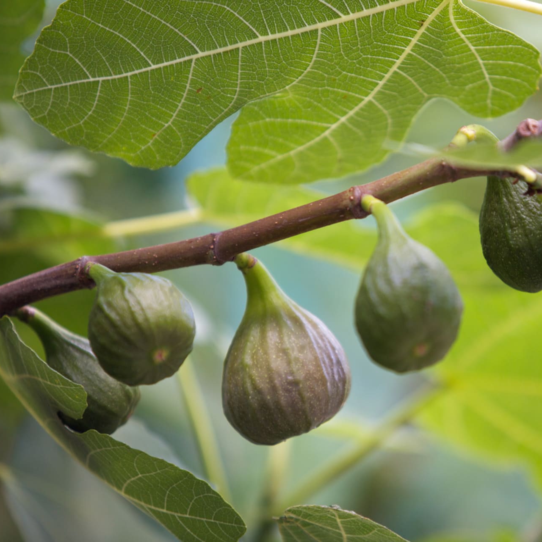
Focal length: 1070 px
0.076 meters wide hole, the dark green fig at [280, 365] pass or not
Return a boolean.
True
Which of the two, the fig stem at [359, 449] or the dark green fig at [280, 365], is bigger when measured along its longest axis?
The fig stem.
The fig stem at [359, 449] or the dark green fig at [280, 365]: which one is farther away from the camera?
The fig stem.
